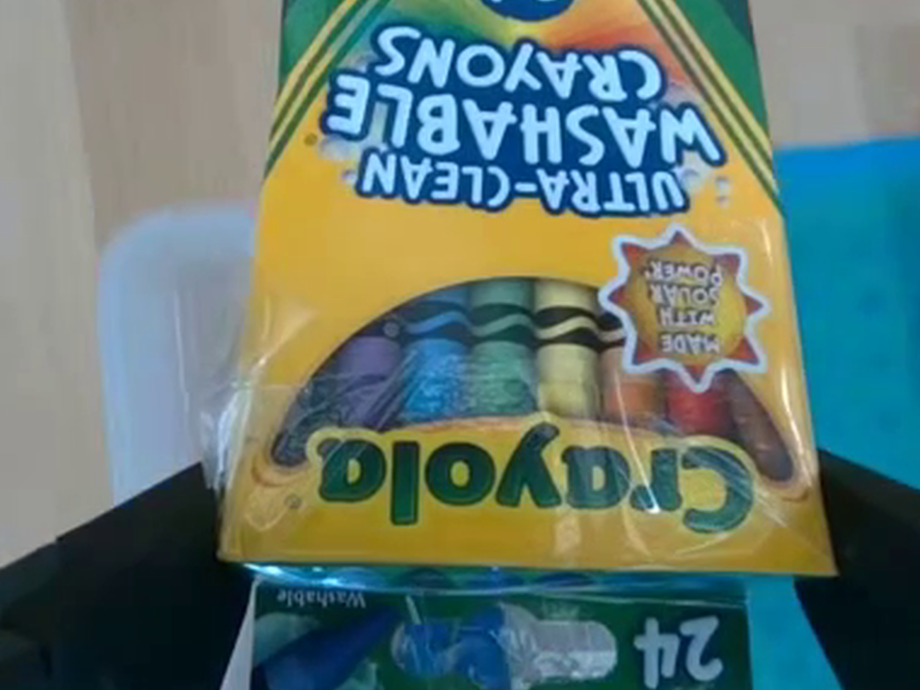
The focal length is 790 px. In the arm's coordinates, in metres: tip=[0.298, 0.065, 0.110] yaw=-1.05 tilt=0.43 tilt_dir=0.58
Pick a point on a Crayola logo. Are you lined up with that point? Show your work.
Crayola logo: at (516, 478)
Spot straight below the gripper: (513, 477)
Offset right in the picture ≈ -0.001 m
Offset up in the picture ≈ 0.002 m
Picture right, in the arm's axes = (cos(yaw), sin(yaw)) = (cos(-1.05), sin(-1.05)) = (0.498, -0.867)
Picture up, in the arm's axes = (-sin(yaw), cos(yaw)) = (0.867, 0.498)
Move = offset right × picture right + offset up × picture up = -0.001 × (0.498, -0.867) + 0.002 × (0.867, 0.498) = (0.001, 0.002) m
New position = tip + move = (0.298, 0.065) + (0.001, 0.002) = (0.299, 0.067) m
Distance to move = √(0.001² + 0.002²) = 0.002 m
Lined up (within 0.02 m)? 0.002 < 0.02, so yes
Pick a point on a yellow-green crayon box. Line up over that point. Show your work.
Yellow-green crayon box: at (516, 272)
Spot straight below the gripper: (513, 477)
Offset right in the picture ≈ -0.001 m
Offset up in the picture ≈ 0.027 m
Picture right, in the arm's axes = (cos(yaw), sin(yaw)) = (cos(-1.05), sin(-1.05)) = (0.498, -0.867)
Picture up, in the arm's axes = (-sin(yaw), cos(yaw)) = (0.867, 0.498)
Move = offset right × picture right + offset up × picture up = -0.001 × (0.498, -0.867) + 0.027 × (0.867, 0.498) = (0.023, 0.014) m
New position = tip + move = (0.298, 0.065) + (0.023, 0.014) = (0.321, 0.079) m
Distance to move = √(0.023² + 0.014²) = 0.027 m
Lined up before moving (within 0.02 m)? 0.027 ≥ 0.02, so no
